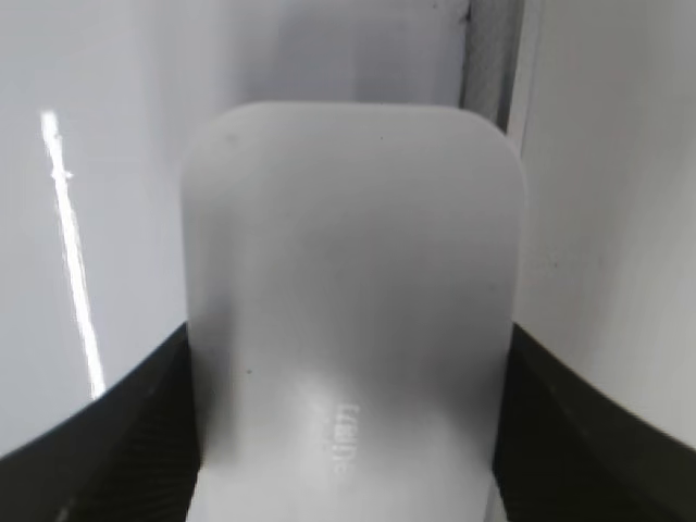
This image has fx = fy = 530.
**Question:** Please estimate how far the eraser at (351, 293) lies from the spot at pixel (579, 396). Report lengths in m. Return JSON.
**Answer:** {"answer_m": 0.041}

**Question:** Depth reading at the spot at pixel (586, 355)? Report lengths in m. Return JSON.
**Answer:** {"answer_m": 0.184}

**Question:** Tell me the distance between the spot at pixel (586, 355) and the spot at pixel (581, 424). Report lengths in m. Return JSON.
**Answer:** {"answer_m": 0.119}

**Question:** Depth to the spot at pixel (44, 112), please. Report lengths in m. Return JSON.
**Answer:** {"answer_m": 0.171}

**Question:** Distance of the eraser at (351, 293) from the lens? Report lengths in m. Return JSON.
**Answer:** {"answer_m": 0.099}

